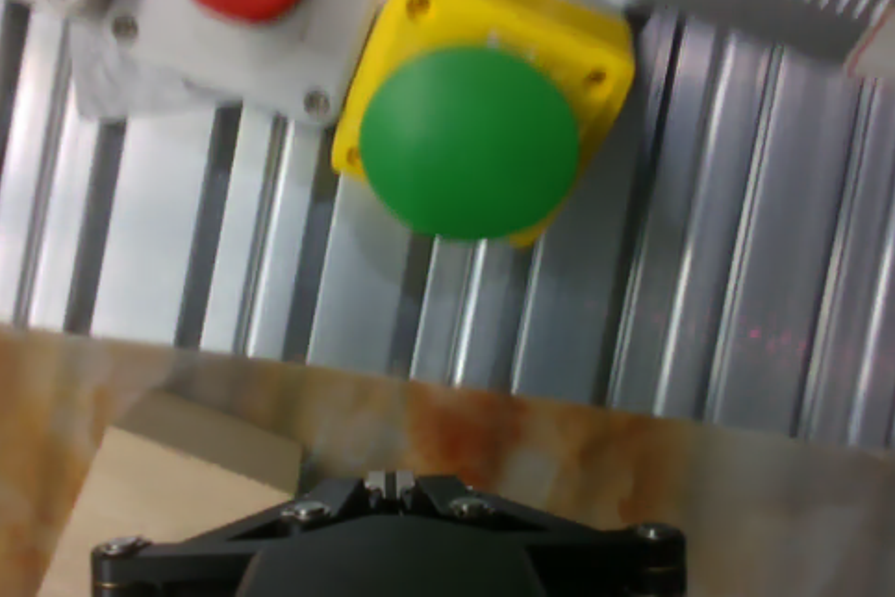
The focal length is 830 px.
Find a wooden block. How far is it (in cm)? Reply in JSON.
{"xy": [189, 469], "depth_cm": 25.6}
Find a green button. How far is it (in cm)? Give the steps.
Location: (469, 136)
Edges: (360, 142), (577, 142)
Span in pixels = 577 − 360 = 217 px
Real span ≈ 5.8 cm
Distance = focal length × real span ÷ span in pixels = 830 × 5.8 ÷ 217 = 22.2 cm
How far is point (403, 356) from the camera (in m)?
0.32
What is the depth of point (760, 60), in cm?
32.5
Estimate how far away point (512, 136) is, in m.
0.22
